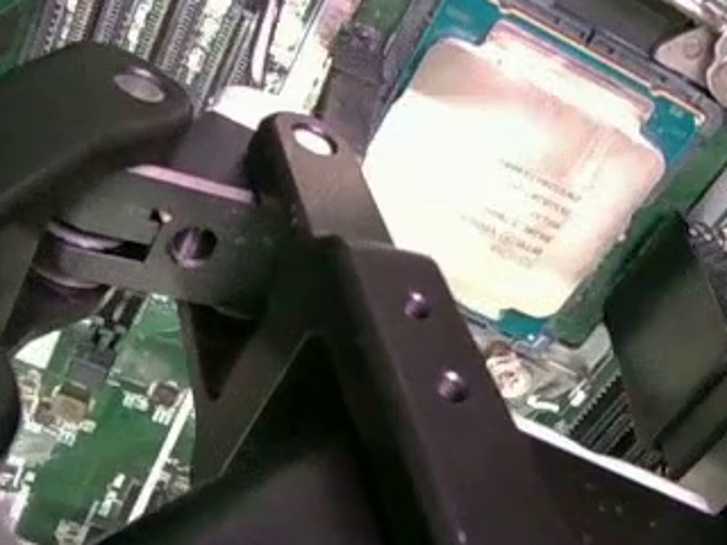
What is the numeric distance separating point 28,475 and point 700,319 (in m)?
0.155

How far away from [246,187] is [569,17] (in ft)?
0.193

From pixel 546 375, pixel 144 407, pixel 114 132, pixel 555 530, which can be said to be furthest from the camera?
pixel 144 407

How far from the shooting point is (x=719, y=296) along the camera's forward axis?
12.4 cm

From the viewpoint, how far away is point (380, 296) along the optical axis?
3.26 inches

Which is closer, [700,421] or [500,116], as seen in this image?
[700,421]

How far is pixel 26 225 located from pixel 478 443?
4.6 centimetres

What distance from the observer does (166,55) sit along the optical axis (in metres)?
0.144

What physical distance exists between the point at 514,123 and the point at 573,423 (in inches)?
2.86

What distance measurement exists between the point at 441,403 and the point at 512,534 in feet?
0.042

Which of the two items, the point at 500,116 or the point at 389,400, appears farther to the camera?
the point at 500,116

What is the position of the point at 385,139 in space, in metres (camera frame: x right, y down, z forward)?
(0.004, -0.021, 0.142)

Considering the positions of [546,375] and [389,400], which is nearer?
[389,400]

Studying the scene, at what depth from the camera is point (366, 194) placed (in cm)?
10.4

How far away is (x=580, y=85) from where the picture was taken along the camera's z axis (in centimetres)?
13.4

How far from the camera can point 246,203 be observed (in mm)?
104

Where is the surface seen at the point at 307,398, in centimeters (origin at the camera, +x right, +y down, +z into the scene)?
(-0.5, 1.2, 9.0)

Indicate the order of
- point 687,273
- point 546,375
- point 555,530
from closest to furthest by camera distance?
1. point 555,530
2. point 687,273
3. point 546,375

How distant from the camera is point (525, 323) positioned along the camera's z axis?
0.530 ft

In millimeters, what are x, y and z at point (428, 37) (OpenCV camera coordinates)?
(10, -35, 134)

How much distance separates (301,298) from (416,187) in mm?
59

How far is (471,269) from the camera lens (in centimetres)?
15.5

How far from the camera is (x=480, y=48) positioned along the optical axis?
0.434 ft
